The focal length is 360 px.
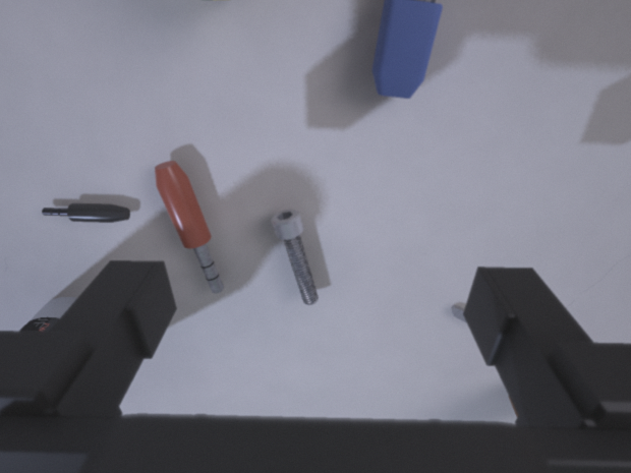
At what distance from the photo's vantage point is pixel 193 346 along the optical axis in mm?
210

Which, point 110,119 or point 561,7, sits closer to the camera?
point 561,7

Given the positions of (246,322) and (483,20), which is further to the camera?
(246,322)

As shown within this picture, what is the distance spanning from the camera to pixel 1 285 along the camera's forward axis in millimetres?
193

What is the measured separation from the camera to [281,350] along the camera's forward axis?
8.15 inches

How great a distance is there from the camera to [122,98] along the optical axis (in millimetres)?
133

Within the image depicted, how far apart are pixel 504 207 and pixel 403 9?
0.287 feet

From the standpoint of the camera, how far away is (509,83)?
0.122 m

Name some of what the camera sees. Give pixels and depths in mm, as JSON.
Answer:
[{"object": "bolt", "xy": [295, 251], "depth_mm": 155}, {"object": "plug", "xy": [405, 43], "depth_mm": 106}]

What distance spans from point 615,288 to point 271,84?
17.9 centimetres

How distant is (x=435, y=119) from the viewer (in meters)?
0.130

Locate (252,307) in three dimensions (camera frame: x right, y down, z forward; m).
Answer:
(-0.033, 0.038, 0.189)

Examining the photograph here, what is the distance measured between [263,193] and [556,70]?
11.4 cm

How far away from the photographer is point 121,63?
0.416ft

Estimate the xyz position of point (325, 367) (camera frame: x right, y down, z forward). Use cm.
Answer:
(0.6, 7.9, 21.3)

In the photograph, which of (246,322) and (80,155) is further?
(246,322)

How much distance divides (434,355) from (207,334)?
0.129m

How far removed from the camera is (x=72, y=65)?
0.420ft
